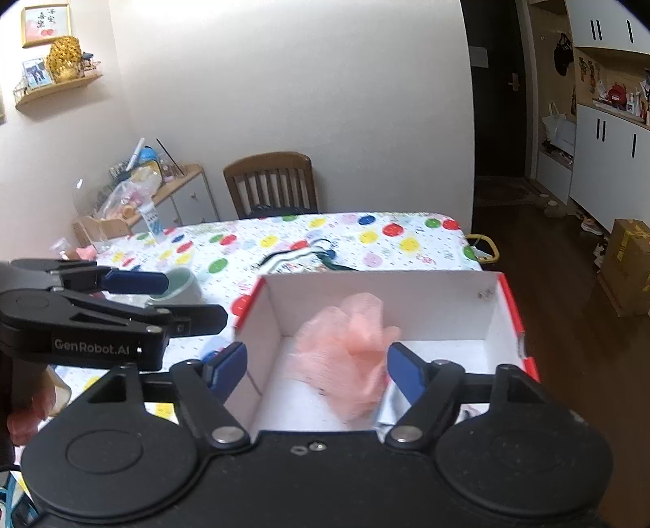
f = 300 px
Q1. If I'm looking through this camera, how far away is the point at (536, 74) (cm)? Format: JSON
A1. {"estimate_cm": 175.2}

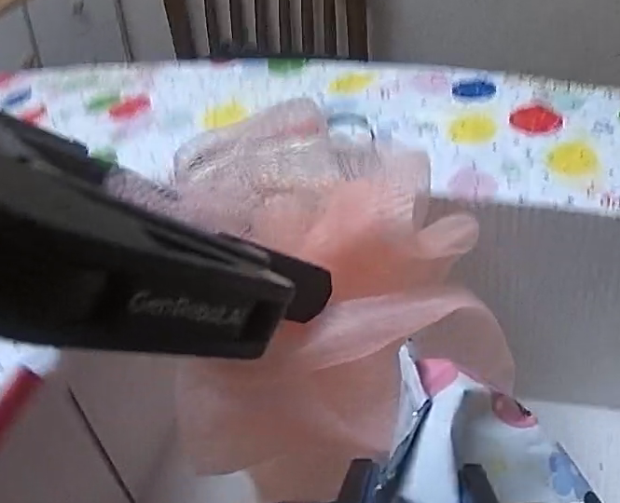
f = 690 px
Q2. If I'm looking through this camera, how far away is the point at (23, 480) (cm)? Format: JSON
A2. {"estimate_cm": 22.4}

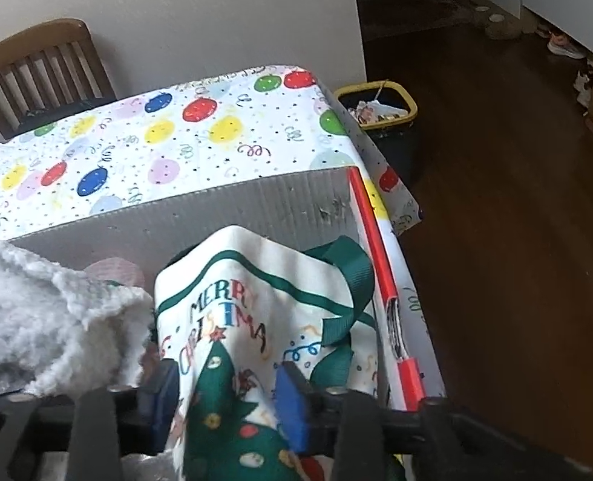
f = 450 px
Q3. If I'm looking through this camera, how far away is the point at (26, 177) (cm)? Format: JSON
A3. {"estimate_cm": 50.2}

